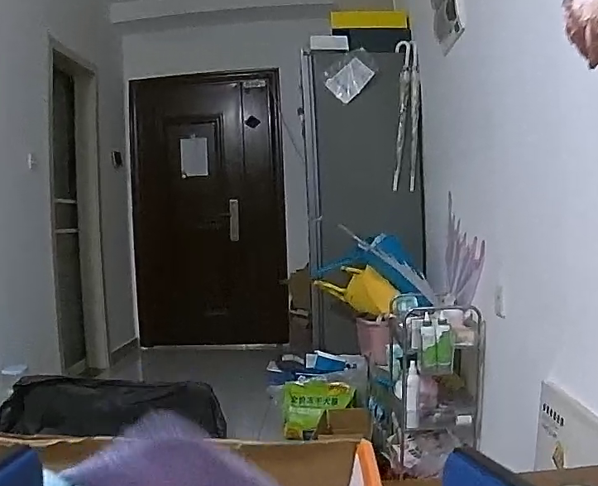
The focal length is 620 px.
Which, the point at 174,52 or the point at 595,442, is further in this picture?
the point at 174,52

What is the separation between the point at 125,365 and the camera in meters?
4.221

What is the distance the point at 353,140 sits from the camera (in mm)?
2908

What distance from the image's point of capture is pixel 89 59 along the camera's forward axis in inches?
154.81

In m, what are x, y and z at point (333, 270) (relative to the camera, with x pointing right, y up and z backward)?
(0.157, -0.122, -2.781)

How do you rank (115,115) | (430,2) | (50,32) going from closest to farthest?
(430,2) < (50,32) < (115,115)

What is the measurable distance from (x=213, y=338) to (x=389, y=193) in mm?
2334

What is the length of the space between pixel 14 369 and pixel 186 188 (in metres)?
2.267

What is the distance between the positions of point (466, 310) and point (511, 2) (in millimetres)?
929

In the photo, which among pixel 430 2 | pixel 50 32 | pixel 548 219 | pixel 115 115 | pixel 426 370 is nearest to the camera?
pixel 548 219

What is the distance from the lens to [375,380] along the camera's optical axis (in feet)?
7.888

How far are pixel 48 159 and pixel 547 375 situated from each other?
9.519 ft

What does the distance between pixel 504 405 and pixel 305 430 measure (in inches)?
40.71

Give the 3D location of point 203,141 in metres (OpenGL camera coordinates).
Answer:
(-0.724, 0.786, -4.694)

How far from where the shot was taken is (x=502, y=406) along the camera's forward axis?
64.05 inches

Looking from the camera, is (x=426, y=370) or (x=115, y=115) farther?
(x=115, y=115)

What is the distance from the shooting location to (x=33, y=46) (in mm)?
3058

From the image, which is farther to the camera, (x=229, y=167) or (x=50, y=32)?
(x=229, y=167)

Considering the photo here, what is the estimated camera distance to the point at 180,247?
4721 mm

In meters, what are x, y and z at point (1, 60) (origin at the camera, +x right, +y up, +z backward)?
(-1.426, 0.929, -2.676)

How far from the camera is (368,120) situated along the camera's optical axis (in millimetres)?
2903

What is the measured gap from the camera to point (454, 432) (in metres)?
1.889

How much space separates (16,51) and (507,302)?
2624 mm
